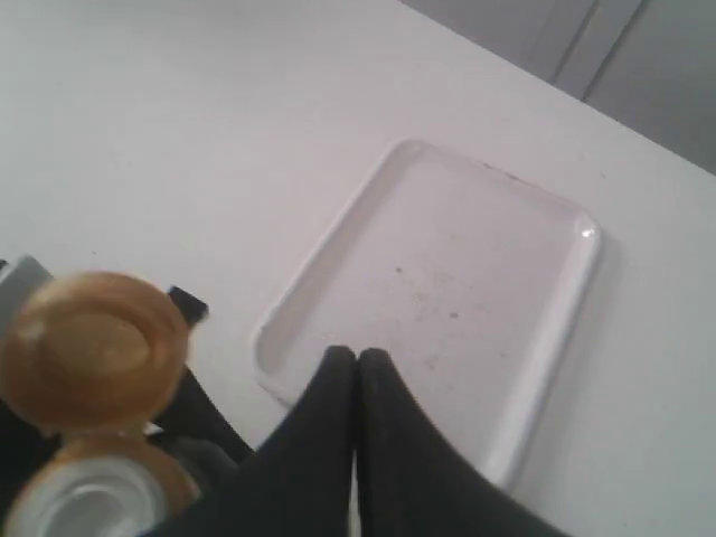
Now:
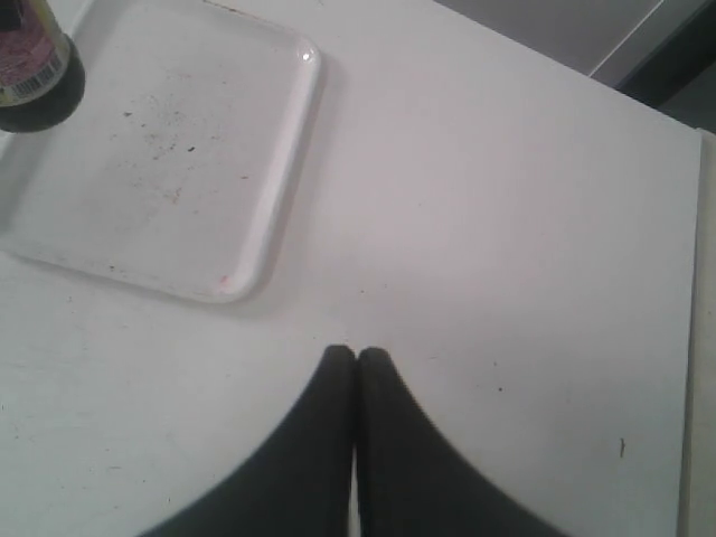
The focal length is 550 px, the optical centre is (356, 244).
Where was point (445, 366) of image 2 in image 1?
out of view
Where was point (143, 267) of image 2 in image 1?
hidden
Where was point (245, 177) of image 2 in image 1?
[506, 357]
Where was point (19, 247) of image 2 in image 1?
[284, 391]
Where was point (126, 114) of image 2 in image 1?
[398, 269]
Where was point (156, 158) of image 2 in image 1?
[419, 319]
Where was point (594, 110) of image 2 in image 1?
out of view
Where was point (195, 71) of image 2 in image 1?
[467, 233]
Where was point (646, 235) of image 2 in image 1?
out of view
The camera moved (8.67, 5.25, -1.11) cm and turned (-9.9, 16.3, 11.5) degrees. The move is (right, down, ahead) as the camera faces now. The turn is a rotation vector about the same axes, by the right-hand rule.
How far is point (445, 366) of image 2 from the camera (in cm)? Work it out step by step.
Same point in image 1: out of view, so can't triangulate
Depth by eye ≈ 42.3 cm
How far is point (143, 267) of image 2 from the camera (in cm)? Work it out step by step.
Same point in image 1: hidden, so can't triangulate
Depth by eye ≈ 39.5 cm
